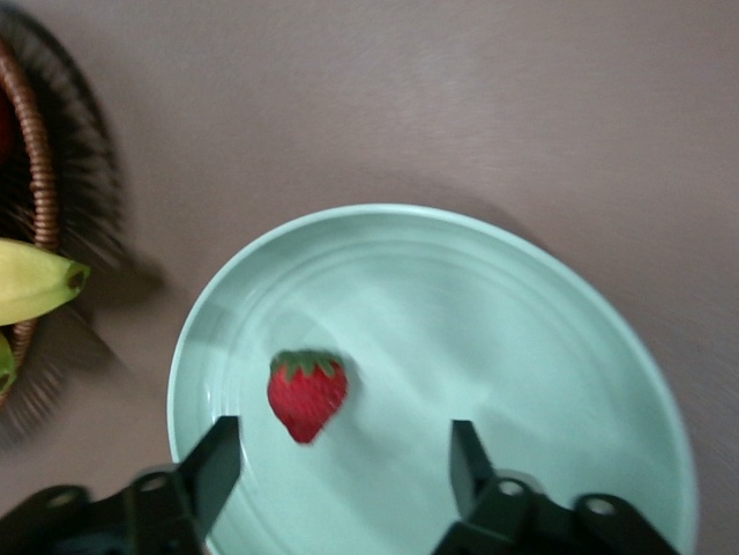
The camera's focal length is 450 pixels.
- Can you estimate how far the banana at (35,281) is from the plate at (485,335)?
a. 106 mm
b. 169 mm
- b.
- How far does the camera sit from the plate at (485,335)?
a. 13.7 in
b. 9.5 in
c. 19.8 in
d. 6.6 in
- d.
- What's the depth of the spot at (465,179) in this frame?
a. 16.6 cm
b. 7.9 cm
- a.
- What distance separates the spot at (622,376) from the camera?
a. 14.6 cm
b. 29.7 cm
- a.
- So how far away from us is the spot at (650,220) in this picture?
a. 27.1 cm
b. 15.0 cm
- b.
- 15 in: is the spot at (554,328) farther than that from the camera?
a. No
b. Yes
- a.
